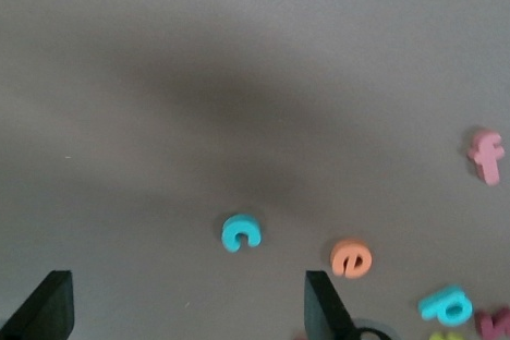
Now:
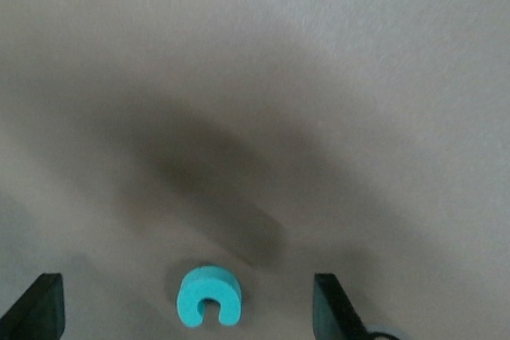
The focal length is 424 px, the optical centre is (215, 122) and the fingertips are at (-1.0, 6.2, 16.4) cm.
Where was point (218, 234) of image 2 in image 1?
[240, 184]
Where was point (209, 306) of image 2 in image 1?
[242, 237]
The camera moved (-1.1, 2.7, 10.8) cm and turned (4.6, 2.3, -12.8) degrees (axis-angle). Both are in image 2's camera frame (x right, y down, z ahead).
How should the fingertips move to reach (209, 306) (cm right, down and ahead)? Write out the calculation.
Match in image 1: (242, 237)
Lens distortion: small
With the camera's turn undone = (242, 237) rotated by (-4.6, -2.3, 12.8) degrees = (195, 275)
Parallax in y = 275 - 306 = -31 px
Pixels from centre = 275 - 122 = 153 px
Depth = (focal length * move down - pixels from centre * move ahead) / parallax = (424 * 2.7 - 153 * 10.8) / (-31) = (1144.8 - 1652.4) / (-31) = -507.6 / (-31) = 16.4 cm
Right of the camera = (x - centre x) * depth / focal length = (209 - 215) * 16.4 / 424 = -0.2 cm
Down from the camera = (y - centre y) * depth / focal length = (306 - 122) * 16.4 / 424 = 7.1 cm
From the fingertips = (right, down, depth) - fingertips = (-0.2, 7.1, 16.4) - (-1.0, 6.2, 16.4) = (0.8, 0.9, 0.0) cm
Would the fingertips close on that exact spot? maybe
